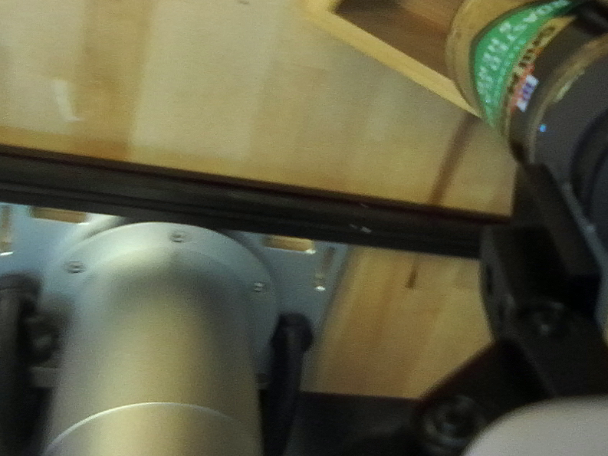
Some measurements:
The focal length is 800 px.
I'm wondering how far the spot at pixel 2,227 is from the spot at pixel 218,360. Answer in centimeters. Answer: Around 12.9 cm.
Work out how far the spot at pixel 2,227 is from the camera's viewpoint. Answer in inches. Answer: Depth: 16.4 in.
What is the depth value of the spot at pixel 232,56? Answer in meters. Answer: Maybe 0.381 m.
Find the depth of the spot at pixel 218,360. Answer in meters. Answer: I'd estimate 0.398 m.
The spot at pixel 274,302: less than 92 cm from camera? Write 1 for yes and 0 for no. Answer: 1
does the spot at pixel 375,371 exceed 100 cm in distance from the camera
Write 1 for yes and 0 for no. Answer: 0
